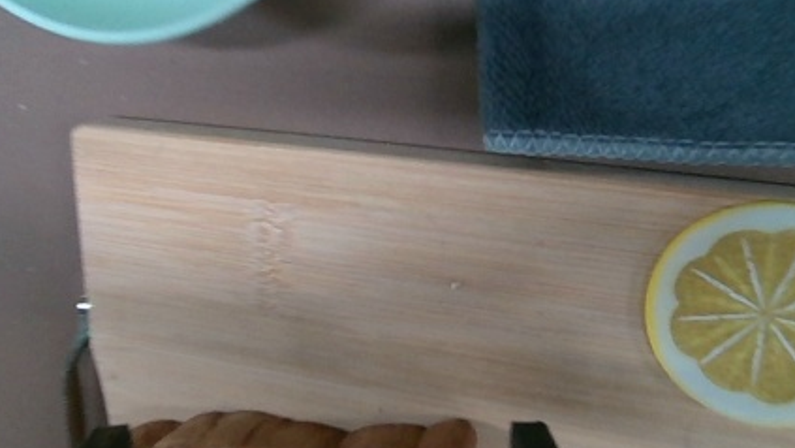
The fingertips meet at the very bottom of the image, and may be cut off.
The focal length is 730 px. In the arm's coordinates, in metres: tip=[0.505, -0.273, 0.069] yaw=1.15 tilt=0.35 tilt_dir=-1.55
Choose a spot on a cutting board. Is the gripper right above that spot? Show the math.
Cutting board: pixel (348, 285)
Where the gripper would land: (390, 333)
Gap right in the image ≈ -0.012 m
Gap up in the image ≈ 0.013 m
Image right, in the arm's axes = (cos(yaw), sin(yaw)) = (cos(1.15), sin(1.15)) = (0.408, 0.913)
Image up, in the arm's axes = (-sin(yaw), cos(yaw)) = (-0.913, 0.408)
Move = gap right · image right + gap up · image up = -0.012 · (0.408, 0.913) + 0.013 · (-0.913, 0.408) = (-0.017, -0.006) m
New position = tip + move = (0.505, -0.273) + (-0.017, -0.006) = (0.488, -0.279) m
Distance to move = √((-0.017)² + (-0.006)²) = 0.018 m
Lined up (within 0.02 m)? 0.018 < 0.02, so yes
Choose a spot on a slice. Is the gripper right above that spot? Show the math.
Slice: pixel (777, 309)
Where the gripper would land: (390, 333)
Gap right in the image ≈ 0.099 m
Gap up in the image ≈ 0.021 m
Image right, in the arm's axes = (cos(yaw), sin(yaw)) = (cos(1.15), sin(1.15)) = (0.408, 0.913)
Image up, in the arm's axes = (-sin(yaw), cos(yaw)) = (-0.913, 0.408)
Move = gap right · image right + gap up · image up = 0.099 · (0.408, 0.913) + 0.021 · (-0.913, 0.408) = (0.021, 0.099) m
New position = tip + move = (0.505, -0.273) + (0.021, 0.099) = (0.526, -0.174) m
Distance to move = √(0.021² + 0.099²) = 0.101 m
Lined up (within 0.02 m)? 0.101 ≥ 0.02, so no
